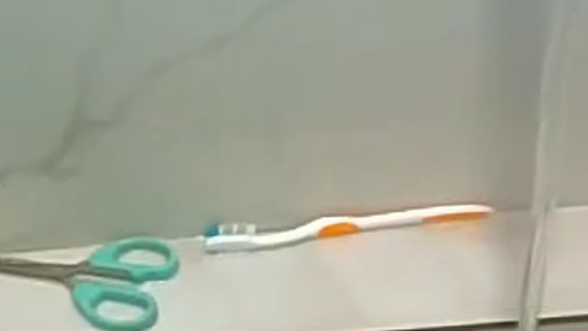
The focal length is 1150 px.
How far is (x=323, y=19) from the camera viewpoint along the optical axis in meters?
0.613

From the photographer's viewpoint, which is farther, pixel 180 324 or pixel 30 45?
pixel 180 324

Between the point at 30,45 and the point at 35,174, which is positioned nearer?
the point at 30,45

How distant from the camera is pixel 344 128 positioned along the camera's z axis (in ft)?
2.196

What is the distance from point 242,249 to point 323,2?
0.174m

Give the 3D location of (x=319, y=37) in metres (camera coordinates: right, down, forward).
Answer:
(0.014, -0.068, 0.620)

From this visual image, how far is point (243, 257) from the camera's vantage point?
2.299ft

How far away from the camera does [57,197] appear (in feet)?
2.239

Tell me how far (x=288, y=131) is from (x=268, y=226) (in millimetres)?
69

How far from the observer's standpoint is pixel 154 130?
64.9 cm

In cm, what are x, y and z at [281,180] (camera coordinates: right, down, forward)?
(-0.7, 0.9, 69.1)

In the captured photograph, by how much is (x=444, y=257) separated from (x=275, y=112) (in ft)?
0.461

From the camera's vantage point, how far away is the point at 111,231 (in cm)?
70.0

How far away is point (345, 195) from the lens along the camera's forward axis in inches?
27.62

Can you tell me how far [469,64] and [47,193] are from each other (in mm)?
257

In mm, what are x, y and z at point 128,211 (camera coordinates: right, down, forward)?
(-99, 28, 692)

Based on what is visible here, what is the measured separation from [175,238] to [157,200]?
29 millimetres

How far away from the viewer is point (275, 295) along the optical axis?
2.258 feet

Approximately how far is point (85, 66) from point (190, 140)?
7.7 centimetres

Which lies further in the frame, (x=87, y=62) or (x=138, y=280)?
(x=138, y=280)

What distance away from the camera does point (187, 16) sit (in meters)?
0.595
